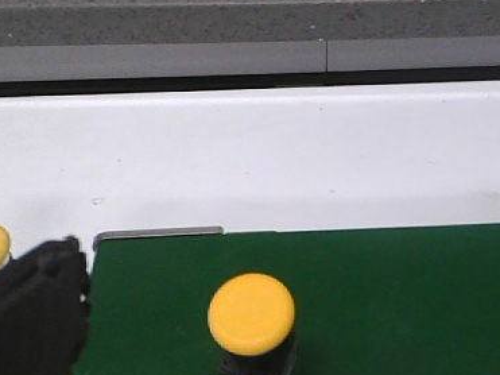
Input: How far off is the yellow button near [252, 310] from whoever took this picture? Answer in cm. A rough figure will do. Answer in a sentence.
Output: From where the picture was taken, the yellow button near [252, 310] is about 29 cm away.
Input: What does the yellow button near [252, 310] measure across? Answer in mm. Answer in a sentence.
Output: A grasp on the yellow button near [252, 310] requires a jaw opening of about 38 mm.
